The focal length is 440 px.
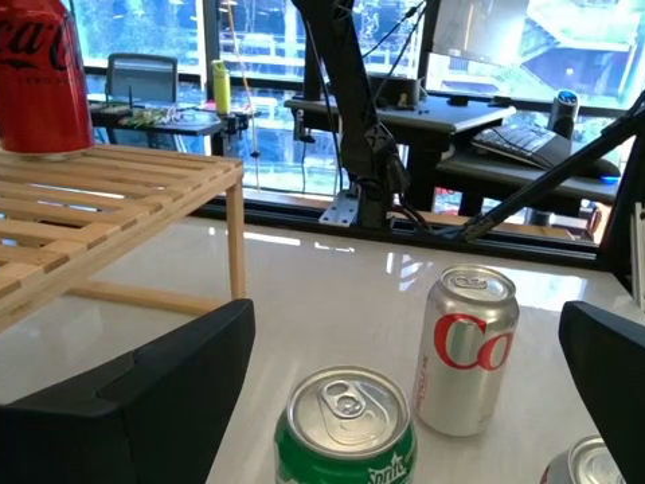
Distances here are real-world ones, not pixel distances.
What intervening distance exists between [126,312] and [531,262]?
0.54 meters

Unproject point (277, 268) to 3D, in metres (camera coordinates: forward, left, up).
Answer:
(0.582, 0.058, -0.035)

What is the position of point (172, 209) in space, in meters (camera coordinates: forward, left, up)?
(0.302, 0.101, 0.022)

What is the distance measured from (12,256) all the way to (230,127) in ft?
6.88

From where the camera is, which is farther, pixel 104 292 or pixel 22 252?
pixel 104 292

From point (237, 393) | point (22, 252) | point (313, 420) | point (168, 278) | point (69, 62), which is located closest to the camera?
point (237, 393)

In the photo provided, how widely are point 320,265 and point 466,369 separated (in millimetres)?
318

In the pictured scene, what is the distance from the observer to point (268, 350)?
1.384ft

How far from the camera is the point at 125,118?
193.9 cm

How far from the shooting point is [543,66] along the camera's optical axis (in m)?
3.12

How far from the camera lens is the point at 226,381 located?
0.09 metres

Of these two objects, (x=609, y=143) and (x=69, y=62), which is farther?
(x=609, y=143)

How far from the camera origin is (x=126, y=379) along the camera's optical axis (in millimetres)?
67

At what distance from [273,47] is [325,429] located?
11.409 feet

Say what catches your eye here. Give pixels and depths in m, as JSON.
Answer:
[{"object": "silver can", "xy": [469, 351], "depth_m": 0.290}, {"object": "green can", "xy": [348, 430], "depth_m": 0.179}]

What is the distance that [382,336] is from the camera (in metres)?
0.45

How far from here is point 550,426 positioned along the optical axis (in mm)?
340

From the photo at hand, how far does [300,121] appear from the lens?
112.5 cm
